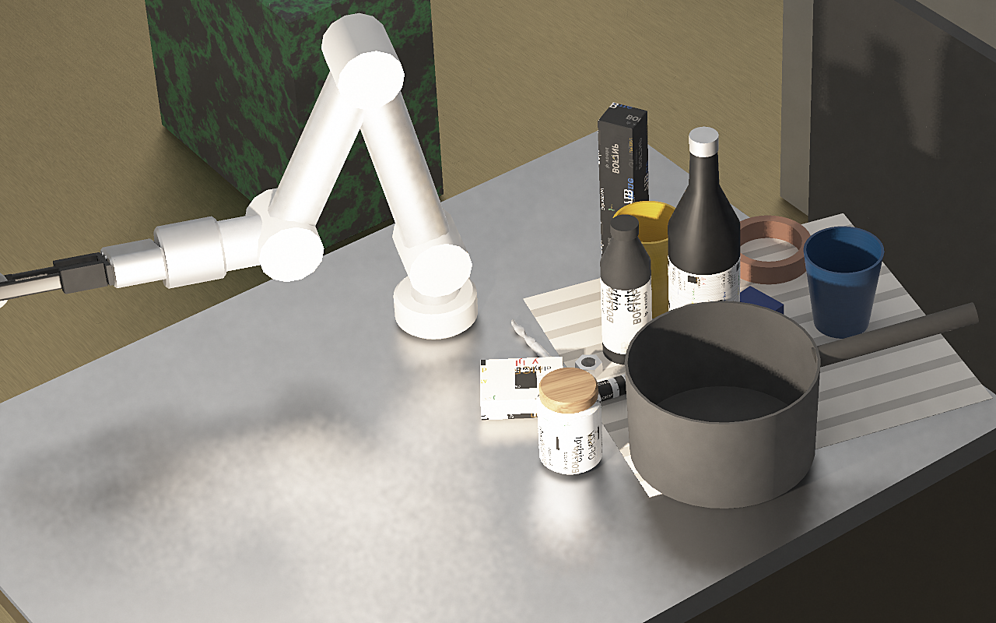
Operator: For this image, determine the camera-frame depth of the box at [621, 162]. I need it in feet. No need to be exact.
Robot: Roughly 11 ft
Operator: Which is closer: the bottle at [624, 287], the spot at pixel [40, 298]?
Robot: The bottle at [624, 287]
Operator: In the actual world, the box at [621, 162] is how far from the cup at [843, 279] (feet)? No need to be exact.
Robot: Roughly 1 ft
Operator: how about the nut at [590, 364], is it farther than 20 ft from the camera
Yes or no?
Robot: No
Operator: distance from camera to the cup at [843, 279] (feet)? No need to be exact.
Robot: Roughly 10 ft
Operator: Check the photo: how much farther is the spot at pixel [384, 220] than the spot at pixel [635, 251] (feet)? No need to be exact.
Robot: Roughly 6 ft
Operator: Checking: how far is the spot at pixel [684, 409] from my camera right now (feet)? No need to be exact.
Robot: Roughly 10 ft
